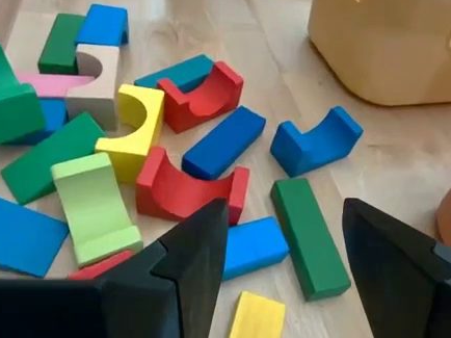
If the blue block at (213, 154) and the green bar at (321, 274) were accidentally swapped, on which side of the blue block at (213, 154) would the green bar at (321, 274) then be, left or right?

left

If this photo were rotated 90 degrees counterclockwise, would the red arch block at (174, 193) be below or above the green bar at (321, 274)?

below

